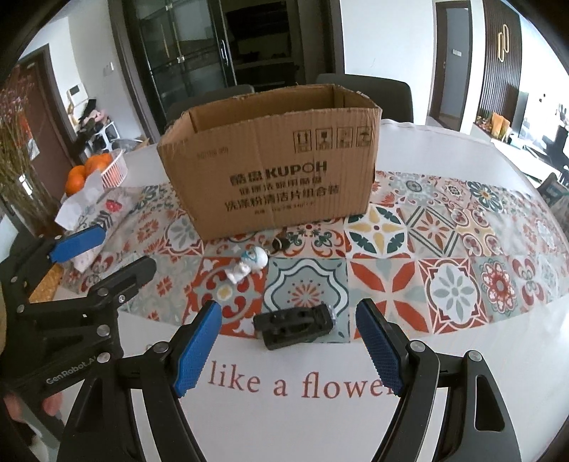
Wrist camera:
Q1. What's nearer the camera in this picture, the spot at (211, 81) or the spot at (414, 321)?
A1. The spot at (414, 321)

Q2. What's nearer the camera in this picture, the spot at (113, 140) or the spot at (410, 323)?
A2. The spot at (410, 323)

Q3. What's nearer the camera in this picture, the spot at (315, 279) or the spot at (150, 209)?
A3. The spot at (315, 279)

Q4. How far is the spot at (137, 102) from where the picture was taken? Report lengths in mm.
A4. 1145 mm

